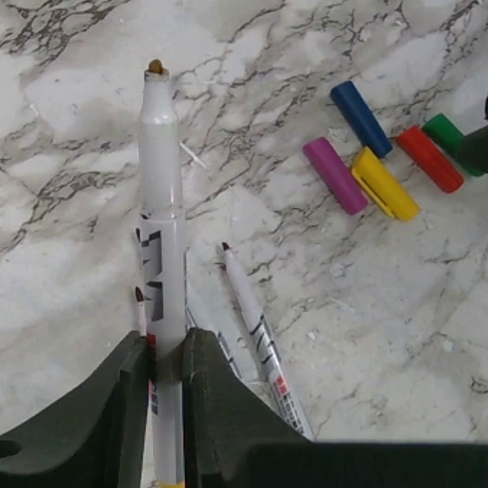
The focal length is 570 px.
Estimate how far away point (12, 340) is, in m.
0.242
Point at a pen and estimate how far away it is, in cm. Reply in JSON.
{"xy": [162, 228], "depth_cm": 12.2}
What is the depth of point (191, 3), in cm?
26.9
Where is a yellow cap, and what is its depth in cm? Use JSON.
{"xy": [370, 172], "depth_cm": 27.7}
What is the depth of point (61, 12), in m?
0.254
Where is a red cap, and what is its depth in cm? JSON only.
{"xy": [415, 142], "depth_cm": 28.4}
